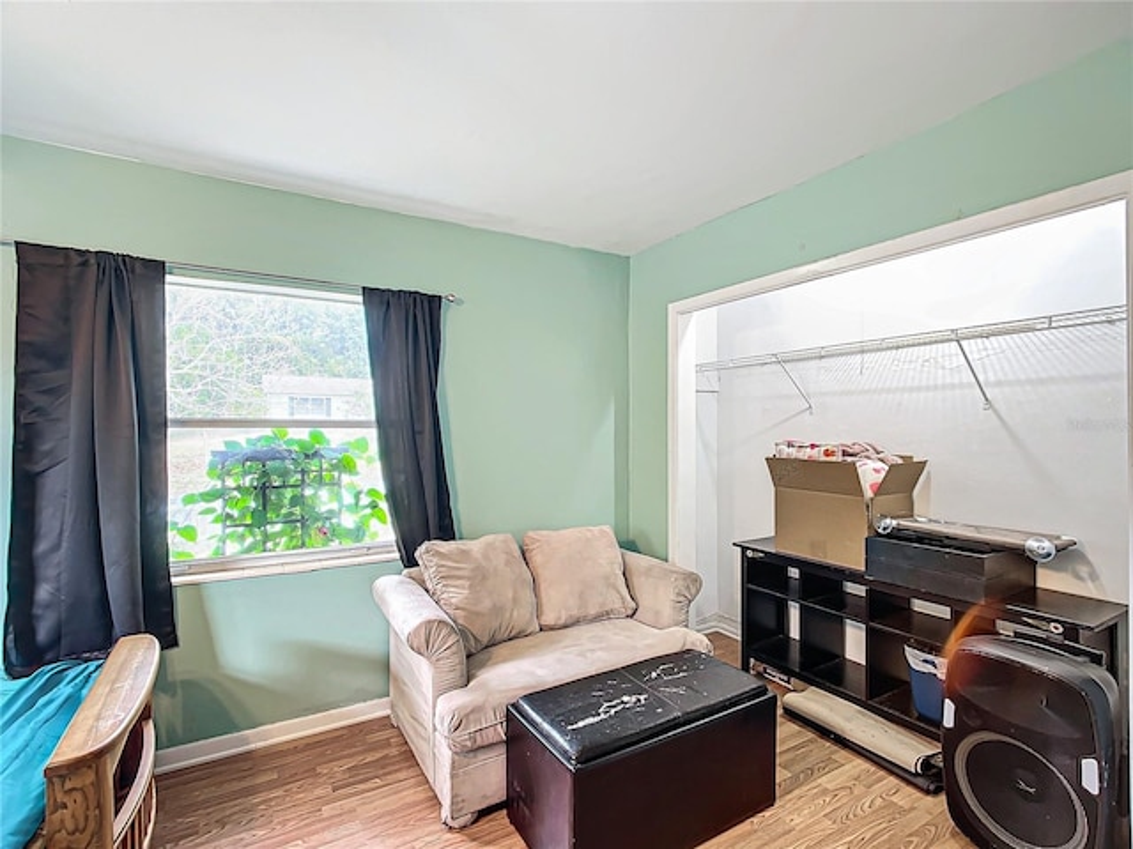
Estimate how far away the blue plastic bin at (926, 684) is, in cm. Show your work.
Endpoints: (920, 645), (934, 725)
Physical size ≈ 34.3 cm
Apparent size = √((934 - 920)² + (725 - 645)²) = 81 px
Focal length ≈ 570 px
Depth = focal length · physical size / apparent size = 570 · 34.3 / 81 = 241.4 cm
